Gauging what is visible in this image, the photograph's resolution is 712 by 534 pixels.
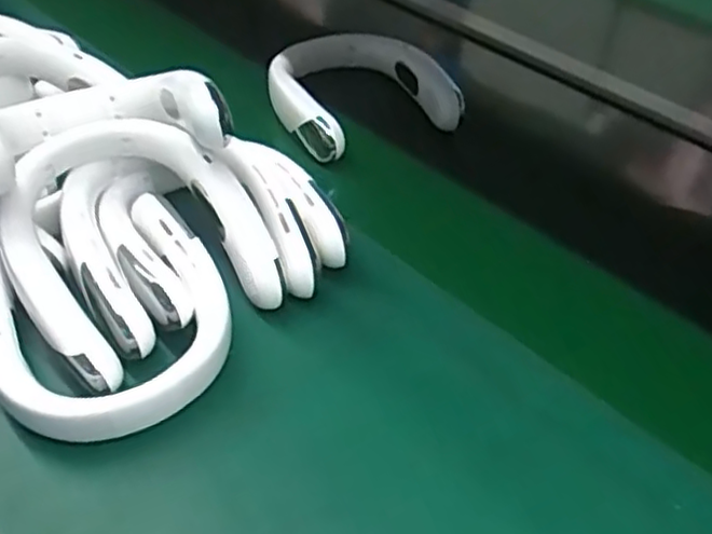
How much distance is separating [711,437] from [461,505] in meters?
0.273

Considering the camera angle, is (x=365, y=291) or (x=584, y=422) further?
(x=365, y=291)

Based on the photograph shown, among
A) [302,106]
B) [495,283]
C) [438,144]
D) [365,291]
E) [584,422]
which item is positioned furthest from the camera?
[438,144]

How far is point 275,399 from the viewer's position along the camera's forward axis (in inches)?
21.79

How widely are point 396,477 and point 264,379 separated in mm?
131

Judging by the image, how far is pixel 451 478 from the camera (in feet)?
1.664

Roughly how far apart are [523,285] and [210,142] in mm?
313

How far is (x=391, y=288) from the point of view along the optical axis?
0.629 meters

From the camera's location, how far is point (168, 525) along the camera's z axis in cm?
47.4

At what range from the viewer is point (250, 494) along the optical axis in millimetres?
494

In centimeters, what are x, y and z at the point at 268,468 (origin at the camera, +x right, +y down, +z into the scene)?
(-6.2, 14.3, 50.8)

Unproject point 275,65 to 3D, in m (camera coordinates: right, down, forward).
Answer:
(-0.095, -0.238, 0.862)

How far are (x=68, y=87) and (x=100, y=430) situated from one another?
37.1 centimetres

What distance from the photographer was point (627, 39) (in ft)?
5.860

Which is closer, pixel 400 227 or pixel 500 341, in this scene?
pixel 500 341

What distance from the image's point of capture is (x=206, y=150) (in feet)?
1.989

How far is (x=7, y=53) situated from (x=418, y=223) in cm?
42.1

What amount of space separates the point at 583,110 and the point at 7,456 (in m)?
1.766

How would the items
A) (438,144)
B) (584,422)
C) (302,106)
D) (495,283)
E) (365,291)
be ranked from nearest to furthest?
(584,422), (365,291), (495,283), (302,106), (438,144)

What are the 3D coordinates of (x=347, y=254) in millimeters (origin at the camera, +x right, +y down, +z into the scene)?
(-7, -11, 643)

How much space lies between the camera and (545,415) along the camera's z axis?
54.5 cm

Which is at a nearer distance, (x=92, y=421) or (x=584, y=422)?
(x=92, y=421)

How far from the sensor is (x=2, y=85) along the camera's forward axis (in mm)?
700
